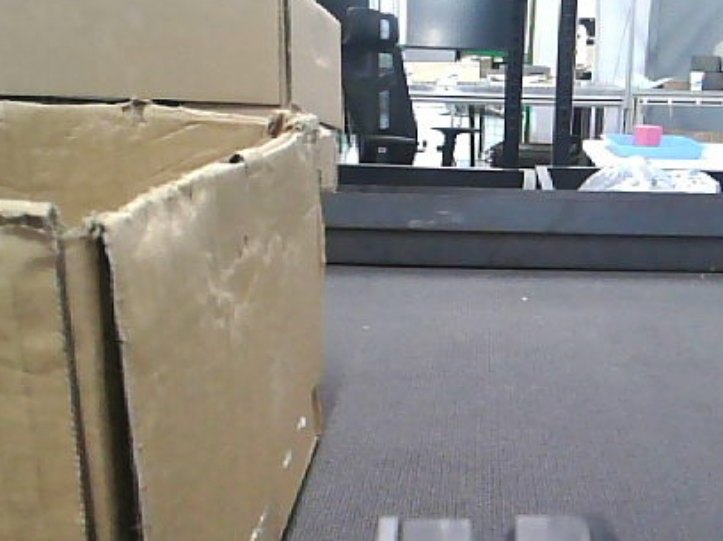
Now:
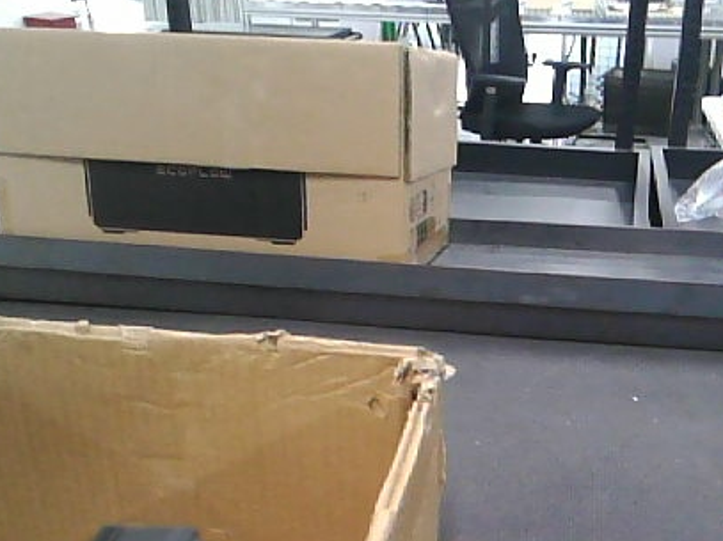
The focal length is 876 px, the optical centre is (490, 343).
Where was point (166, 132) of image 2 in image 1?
[37, 62]
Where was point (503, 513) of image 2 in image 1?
[393, 370]
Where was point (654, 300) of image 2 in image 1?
[539, 219]
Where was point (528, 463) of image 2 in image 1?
[418, 339]
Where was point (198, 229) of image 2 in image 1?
hidden
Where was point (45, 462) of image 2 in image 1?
out of view
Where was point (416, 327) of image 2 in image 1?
hidden
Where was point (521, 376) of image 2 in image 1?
[410, 289]
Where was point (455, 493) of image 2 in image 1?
[343, 358]
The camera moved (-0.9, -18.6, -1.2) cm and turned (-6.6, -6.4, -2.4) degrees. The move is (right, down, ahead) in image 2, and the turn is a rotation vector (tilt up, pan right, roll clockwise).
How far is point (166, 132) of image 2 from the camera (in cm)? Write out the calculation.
Match in image 1: (37, 62)
Lens distortion: small
With the camera's turn undone = (37, 62) rotated by (6.6, 6.4, 2.4) degrees = (152, -54)
Shift in y = -54 - 132 = -186 px
Pixels from centre = -54 - 343 = -397 px
Depth = (focal length * move down - pixels from centre * move ahead) / shift = (876 * (-18.6) - (-397) * (-1.2)) / (-186) = (-16293.6 - 476.4) / (-186) = -16770 / (-186) = 90.2 cm
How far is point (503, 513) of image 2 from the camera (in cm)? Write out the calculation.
Match in image 1: (393, 370)
Lens distortion: small
With the camera's turn undone = (393, 370) rotated by (6.6, 6.4, 2.4) degrees = (492, 267)
Shift in y = 267 - 513 = -246 px
Pixels from centre = 267 - 343 = -76 px
Depth = (focal length * move down - pixels from centre * move ahead) / shift = (876 * (-18.6) - (-76) * (-1.2)) / (-246) = (-16293.6 - 91.2) / (-246) = -16384.8 / (-246) = 66.6 cm
